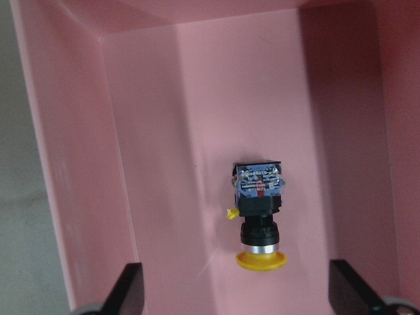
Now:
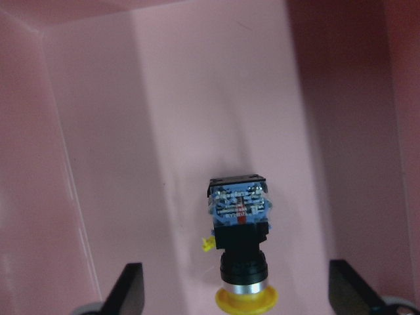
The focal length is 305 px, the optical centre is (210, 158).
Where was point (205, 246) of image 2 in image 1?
[230, 215]
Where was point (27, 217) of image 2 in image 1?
[95, 183]
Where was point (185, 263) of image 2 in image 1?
[209, 232]
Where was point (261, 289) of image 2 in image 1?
[273, 251]
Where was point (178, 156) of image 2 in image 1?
[207, 143]
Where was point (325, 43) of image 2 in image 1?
[330, 56]
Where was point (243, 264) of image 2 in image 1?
[260, 230]
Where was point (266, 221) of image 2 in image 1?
[279, 195]
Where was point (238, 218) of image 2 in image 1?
[258, 192]
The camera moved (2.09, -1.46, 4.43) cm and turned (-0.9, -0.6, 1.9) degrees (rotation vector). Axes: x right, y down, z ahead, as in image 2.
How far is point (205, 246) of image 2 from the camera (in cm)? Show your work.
Match in image 1: (230, 215)
Lens distortion: small
Without the rotation = (230, 215) rotated by (0.9, 0.6, -1.9) degrees = (235, 209)
Disparity in y = 209 − 246 = -37 px
Pixels from centre = 209 − 158 = 51 px
Depth = (focal length × move down − pixels from centre × move ahead) ÷ disparity = (305 × (-1.46) − 51 × 4.43) ÷ (-37) = (-445.3 − 225.93) ÷ (-37) = -671.23 ÷ (-37) = 18.1 cm
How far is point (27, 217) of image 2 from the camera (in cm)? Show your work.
Match in image 1: (95, 183)
Lens distortion: small
Without the rotation = (95, 183) rotated by (0.9, 0.6, -1.9) degrees = (100, 182)
Disparity in x = 100 − 27 = 73 px
Pixels from centre = 100 − 210 = -110 px
Depth = (focal length × move right − pixels from centre × move ahead) ÷ disparity = (305 × 2.09 − (-110) × 4.43) ÷ 73 = (637.45 − (-487.3)) ÷ 73 = 1124.75 ÷ 73 = 15.4 cm
